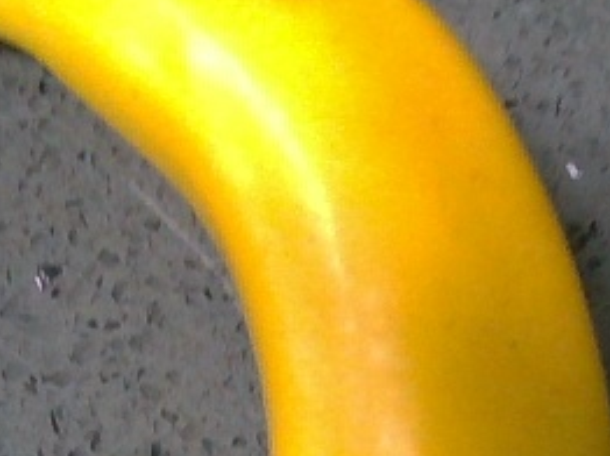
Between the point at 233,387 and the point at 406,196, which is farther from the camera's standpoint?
the point at 233,387

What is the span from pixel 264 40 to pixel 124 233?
0.142 feet

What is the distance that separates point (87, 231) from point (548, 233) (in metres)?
0.068

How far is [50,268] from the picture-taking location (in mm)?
135

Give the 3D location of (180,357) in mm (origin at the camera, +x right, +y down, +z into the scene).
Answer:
(-17, 18, 130)

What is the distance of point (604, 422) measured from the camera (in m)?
0.096

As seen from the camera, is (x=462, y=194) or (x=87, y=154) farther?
(x=87, y=154)

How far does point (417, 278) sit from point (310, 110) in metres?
0.022

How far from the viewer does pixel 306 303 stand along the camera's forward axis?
0.320ft

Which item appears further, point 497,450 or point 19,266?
point 19,266

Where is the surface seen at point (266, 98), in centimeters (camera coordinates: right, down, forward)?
(-0.4, -1.4, 10.3)

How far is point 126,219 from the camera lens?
13.7 cm

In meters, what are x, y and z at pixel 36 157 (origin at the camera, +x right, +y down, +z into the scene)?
(-0.039, -0.010, 0.141)

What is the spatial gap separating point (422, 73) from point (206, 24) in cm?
2.5

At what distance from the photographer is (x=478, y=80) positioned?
0.110 metres

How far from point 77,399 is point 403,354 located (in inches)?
2.22

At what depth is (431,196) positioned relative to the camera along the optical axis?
0.097 metres

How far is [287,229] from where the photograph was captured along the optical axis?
0.100 metres

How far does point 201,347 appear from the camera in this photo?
13.1 centimetres

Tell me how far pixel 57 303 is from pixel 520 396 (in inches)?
2.80

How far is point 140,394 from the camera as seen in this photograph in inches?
5.08
